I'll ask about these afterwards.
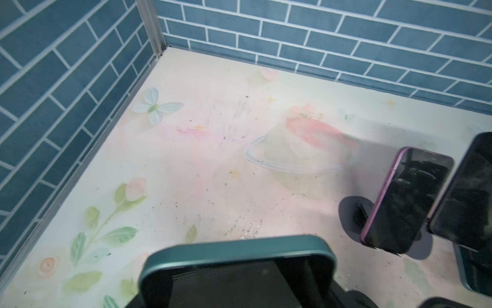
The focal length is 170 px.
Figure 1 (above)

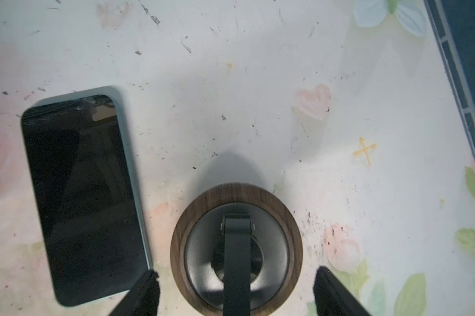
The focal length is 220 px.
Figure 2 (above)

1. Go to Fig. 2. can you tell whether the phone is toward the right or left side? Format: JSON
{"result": "left"}
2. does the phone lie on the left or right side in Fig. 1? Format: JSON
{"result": "right"}
